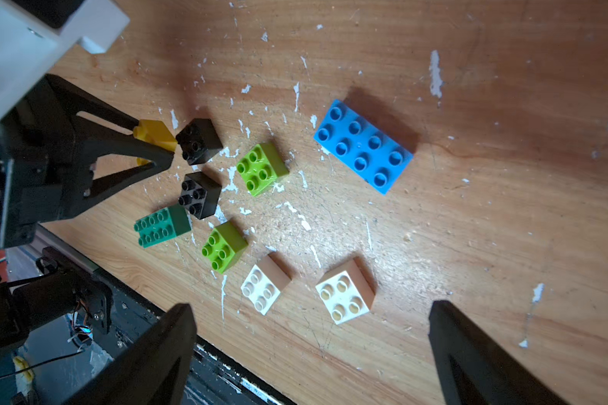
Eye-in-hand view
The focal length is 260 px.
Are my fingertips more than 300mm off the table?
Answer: no
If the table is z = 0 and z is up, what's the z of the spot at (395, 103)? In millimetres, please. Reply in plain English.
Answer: Relative to the table, the height of the spot at (395, 103) is 0mm.
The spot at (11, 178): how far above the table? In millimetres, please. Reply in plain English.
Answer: The spot at (11, 178) is 141mm above the table.
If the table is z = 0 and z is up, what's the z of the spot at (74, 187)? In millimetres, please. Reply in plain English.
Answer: Measured up from the table, the spot at (74, 187) is at 112mm.
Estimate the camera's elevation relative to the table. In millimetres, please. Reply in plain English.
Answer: The camera is 193mm above the table.
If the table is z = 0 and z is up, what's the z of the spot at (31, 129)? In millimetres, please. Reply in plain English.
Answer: Measured up from the table, the spot at (31, 129) is at 127mm.
